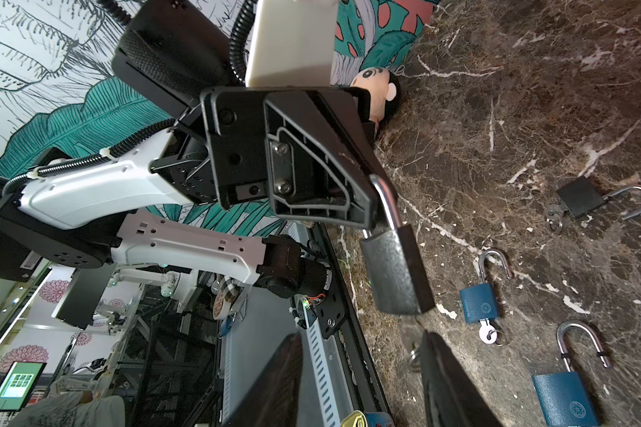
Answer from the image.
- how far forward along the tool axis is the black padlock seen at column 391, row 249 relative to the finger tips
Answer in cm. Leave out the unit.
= 1.6
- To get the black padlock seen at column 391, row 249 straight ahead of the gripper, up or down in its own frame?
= up
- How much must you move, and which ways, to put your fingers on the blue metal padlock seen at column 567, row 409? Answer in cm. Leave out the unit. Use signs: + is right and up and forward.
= 17.2, -16.0, 6.1
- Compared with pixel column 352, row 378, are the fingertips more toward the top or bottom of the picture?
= top
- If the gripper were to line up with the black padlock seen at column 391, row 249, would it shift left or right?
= right
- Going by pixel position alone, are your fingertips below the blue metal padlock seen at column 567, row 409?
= no
